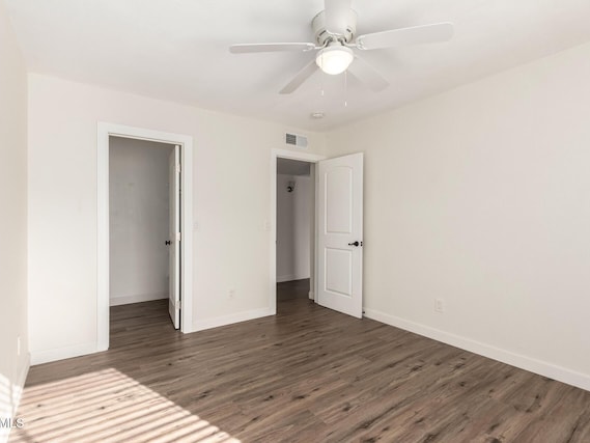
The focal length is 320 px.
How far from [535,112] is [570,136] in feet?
1.05

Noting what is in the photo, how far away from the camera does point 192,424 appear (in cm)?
189

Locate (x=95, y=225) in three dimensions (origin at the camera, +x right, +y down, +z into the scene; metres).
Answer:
(-1.85, 0.04, 2.87)

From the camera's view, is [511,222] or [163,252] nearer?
[511,222]

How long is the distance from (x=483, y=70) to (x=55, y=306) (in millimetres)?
4161

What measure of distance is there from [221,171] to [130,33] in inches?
67.9

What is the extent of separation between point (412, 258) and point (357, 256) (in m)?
0.68

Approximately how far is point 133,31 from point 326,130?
110 inches

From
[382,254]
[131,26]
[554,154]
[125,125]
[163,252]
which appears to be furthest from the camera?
[163,252]

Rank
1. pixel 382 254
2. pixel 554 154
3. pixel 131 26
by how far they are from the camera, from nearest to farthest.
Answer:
1. pixel 131 26
2. pixel 554 154
3. pixel 382 254

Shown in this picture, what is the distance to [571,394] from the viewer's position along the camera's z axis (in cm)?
231

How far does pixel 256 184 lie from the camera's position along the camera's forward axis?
12.9ft

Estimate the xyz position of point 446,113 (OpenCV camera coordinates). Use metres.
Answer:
(1.48, -1.06, 3.18)

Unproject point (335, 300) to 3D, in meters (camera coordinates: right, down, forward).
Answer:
(0.53, 1.05, 4.27)

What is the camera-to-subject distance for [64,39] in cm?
212

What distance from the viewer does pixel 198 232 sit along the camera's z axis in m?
3.49

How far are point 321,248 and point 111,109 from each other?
9.71 ft

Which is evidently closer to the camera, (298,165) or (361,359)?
(361,359)

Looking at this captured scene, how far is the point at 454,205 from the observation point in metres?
3.13

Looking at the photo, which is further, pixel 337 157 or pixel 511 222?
pixel 337 157

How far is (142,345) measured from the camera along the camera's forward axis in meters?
3.03

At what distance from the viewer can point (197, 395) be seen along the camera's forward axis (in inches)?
86.7

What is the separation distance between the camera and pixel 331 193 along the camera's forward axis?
4.29 meters
